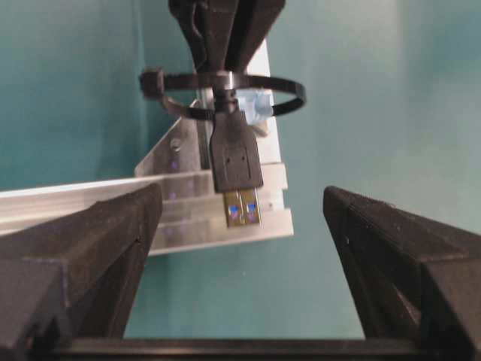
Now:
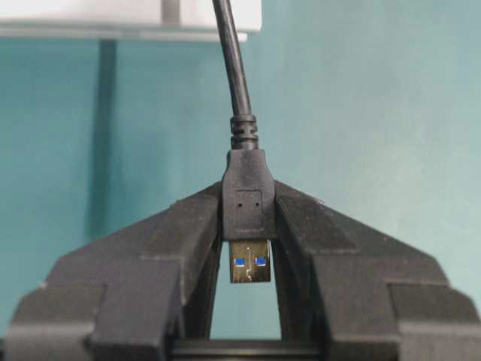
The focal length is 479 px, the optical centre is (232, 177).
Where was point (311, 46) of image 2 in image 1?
hidden
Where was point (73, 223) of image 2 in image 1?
out of view
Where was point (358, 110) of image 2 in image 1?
hidden
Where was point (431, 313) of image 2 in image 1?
on the gripper
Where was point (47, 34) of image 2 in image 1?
hidden
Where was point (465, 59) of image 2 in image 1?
out of view
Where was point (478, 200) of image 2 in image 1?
out of view
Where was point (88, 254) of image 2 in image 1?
on the gripper
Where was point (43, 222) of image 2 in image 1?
out of view
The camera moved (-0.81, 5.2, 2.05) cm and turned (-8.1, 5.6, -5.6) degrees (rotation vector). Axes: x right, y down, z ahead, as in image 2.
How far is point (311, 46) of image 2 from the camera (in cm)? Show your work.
Match in image 1: hidden, so can't triangulate
Depth by eye: about 21.7 cm
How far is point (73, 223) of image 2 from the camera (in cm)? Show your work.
Match in image 1: out of view, so can't triangulate
Depth by eye: about 19.3 cm
